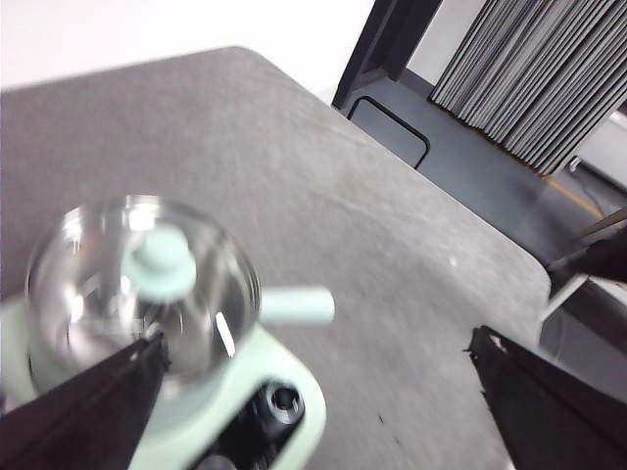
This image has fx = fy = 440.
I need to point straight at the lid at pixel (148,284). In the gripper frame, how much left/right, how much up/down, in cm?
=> left 11.5, then down 6.3
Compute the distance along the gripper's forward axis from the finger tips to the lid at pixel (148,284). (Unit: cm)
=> 16.1
